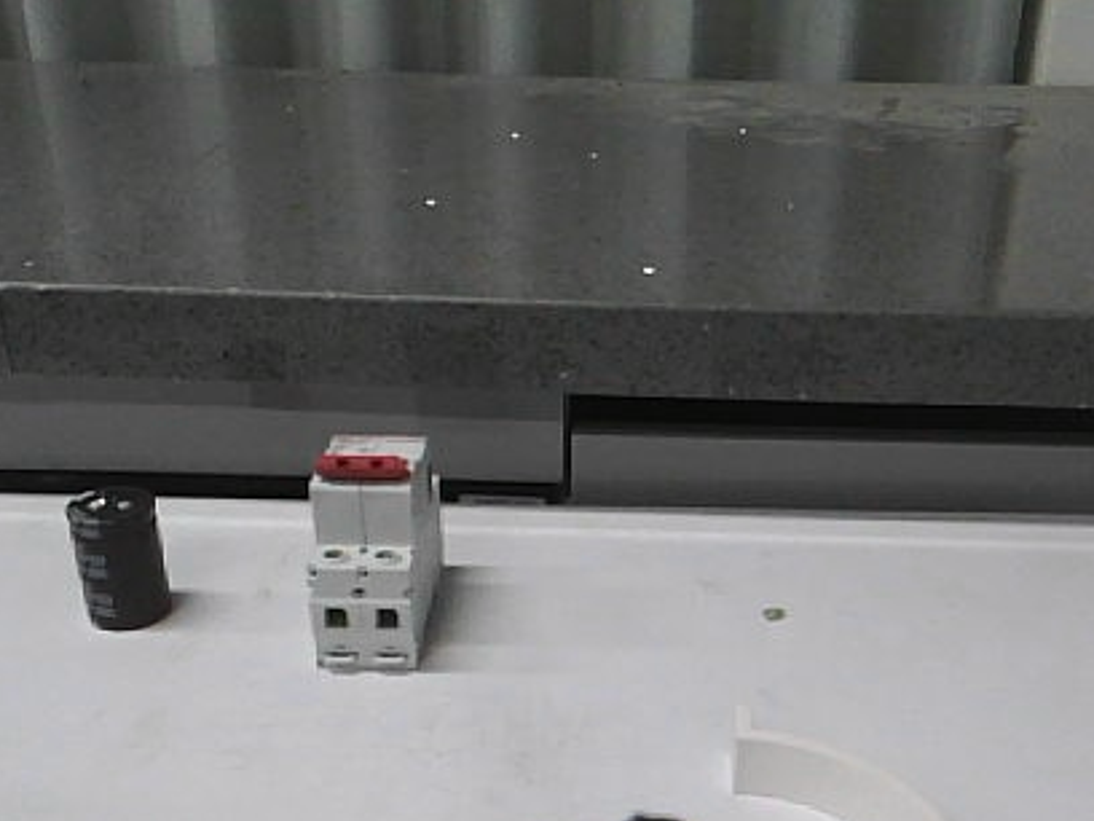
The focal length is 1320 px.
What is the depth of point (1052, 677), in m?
0.473
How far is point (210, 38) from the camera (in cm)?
104.4
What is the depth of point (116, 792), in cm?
40.7
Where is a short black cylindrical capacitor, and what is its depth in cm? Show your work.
Location: (113, 519)
Opposite edges: (107, 487), (130, 630)
Size in the image = sqrt((130 - 107)^2 + (630 - 487)^2) = 145 px
Actual size ≈ 5.3 cm
Depth = focal length * actual size / size in the image = 1320 * 5.3 / 145 = 48.2 cm
